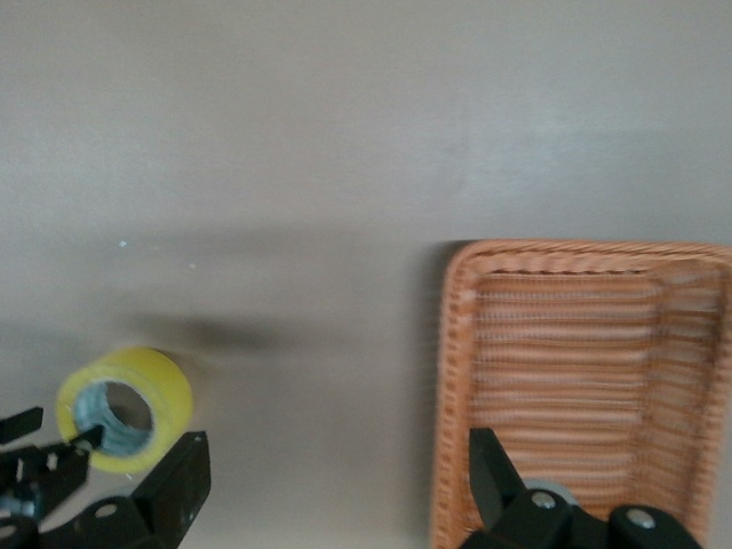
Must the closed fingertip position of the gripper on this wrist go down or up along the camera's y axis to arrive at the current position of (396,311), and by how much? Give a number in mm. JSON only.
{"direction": "up", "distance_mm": 26}

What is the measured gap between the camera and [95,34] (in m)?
0.386

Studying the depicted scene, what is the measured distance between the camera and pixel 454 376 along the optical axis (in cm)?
37.4

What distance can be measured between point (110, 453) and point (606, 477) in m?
0.481

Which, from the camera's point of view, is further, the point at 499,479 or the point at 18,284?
the point at 18,284

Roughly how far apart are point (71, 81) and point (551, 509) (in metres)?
0.483

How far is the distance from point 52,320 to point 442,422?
0.390 meters

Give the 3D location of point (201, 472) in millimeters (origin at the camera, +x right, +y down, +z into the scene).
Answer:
(-54, 64, 144)

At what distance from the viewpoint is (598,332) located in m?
0.420

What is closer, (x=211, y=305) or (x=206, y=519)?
(x=211, y=305)

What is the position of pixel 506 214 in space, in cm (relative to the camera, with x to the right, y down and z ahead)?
(12.6, -5.7, 40.5)

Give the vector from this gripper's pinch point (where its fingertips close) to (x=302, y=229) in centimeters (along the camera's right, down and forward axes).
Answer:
(-5.1, -10.3, 24.8)

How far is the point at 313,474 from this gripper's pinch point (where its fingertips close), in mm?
325

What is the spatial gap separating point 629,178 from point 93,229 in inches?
19.70

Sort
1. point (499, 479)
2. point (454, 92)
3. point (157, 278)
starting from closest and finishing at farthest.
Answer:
point (499, 479) → point (454, 92) → point (157, 278)

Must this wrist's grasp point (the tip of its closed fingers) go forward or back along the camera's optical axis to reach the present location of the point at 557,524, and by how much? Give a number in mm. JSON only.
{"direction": "back", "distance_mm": 69}

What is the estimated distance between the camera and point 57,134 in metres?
0.402

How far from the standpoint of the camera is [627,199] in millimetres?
401

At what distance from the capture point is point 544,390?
1.404 ft

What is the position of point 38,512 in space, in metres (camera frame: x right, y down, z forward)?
(-0.232, 0.166, 0.308)

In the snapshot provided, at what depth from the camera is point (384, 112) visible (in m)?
0.392

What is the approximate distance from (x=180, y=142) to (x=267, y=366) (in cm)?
22.6

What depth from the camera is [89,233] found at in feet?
1.370

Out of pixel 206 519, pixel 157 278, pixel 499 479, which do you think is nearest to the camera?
pixel 499 479

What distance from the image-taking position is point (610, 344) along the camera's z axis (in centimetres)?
42.1

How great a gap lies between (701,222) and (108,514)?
0.487 meters
